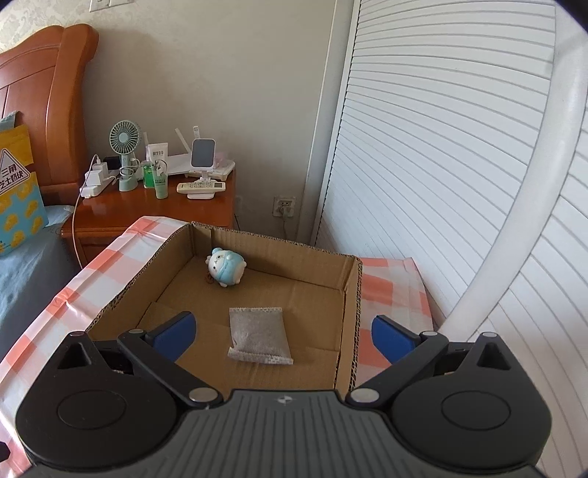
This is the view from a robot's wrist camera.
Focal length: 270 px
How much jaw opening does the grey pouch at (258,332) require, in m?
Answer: Something like 0.062 meters.
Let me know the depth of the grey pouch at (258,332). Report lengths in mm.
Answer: Depth: 297 millimeters.
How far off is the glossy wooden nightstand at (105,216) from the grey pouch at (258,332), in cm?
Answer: 57.1 centimeters
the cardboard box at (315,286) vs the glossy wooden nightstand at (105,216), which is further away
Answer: The glossy wooden nightstand, I'd say.
